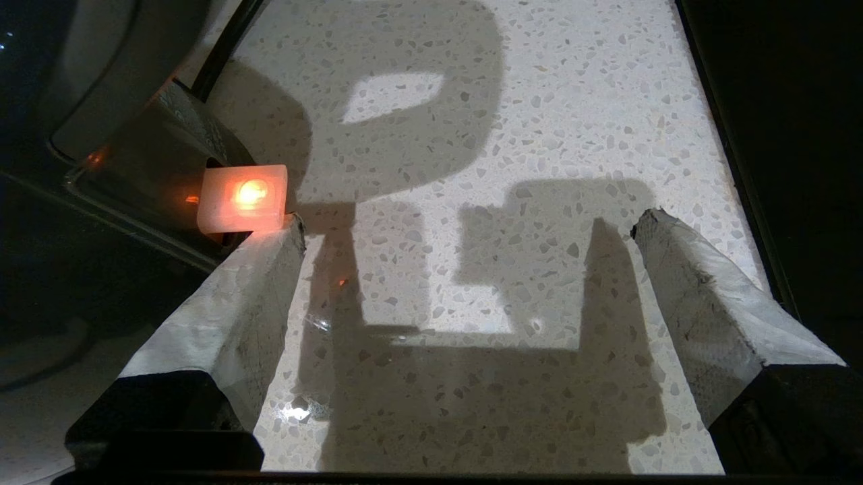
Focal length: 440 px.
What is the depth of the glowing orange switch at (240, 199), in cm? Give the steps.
Physical size ~ 2.2 cm
Endpoints: (199, 201), (286, 197)
Apparent size = sqrt((286 - 199)**2 + (201 - 197)**2) = 87 px
Distance = focal length * physical size / apparent size = 440 * 2.2 / 87 = 11.1 cm
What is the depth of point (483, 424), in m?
0.13
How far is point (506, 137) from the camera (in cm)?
16.2
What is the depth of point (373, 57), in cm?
17.8
